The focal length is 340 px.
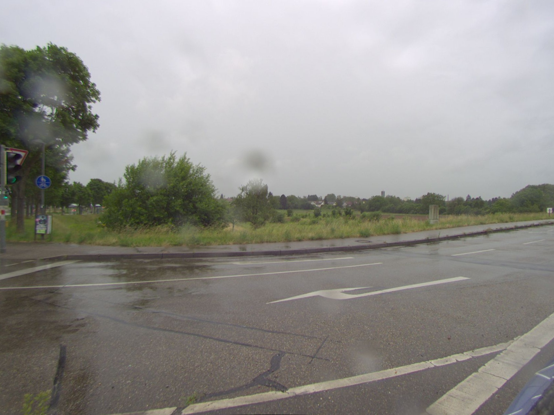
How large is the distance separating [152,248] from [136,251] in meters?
0.63

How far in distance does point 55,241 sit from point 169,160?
8.65 metres

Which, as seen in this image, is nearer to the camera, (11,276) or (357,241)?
(11,276)

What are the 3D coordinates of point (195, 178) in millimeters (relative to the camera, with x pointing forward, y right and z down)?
(23063, -5487, -1899)

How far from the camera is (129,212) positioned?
20.8m

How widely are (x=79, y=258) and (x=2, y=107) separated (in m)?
10.5

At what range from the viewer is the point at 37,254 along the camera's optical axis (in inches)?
453

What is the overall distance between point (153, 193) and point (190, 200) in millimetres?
2794

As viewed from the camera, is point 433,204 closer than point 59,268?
No

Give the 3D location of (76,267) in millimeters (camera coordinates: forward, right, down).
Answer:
(9064, -5338, 1544)

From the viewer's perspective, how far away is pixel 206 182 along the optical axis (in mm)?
23634

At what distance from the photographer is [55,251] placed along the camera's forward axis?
467 inches

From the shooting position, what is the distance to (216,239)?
14.0 m

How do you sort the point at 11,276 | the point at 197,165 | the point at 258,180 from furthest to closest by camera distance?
the point at 258,180 > the point at 197,165 > the point at 11,276

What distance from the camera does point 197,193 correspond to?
23024 millimetres

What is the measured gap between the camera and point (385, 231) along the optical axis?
57.3 feet

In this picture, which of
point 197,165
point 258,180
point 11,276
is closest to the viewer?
point 11,276

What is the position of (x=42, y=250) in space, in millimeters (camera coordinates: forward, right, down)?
(12115, -8361, 1467)

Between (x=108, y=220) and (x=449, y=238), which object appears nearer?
(x=449, y=238)

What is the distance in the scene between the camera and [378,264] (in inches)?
371

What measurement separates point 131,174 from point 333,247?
14894 mm

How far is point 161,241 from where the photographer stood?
1378cm

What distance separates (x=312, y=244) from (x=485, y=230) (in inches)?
498
